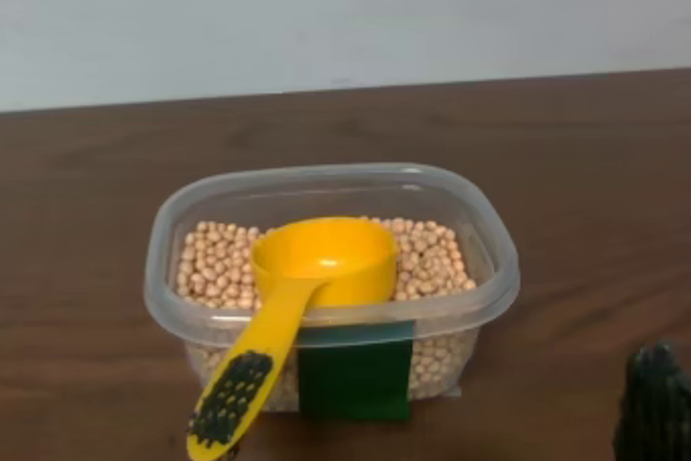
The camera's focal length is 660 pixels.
Lining my fingers up with the yellow scoop takes a sideways move of 2 cm right.
Looking down the gripper's axis, the fingertips are behind the container at (x=271, y=198) by 24 cm.
The remaining forward travel before the fingers are even with the yellow scoop is 19 cm.
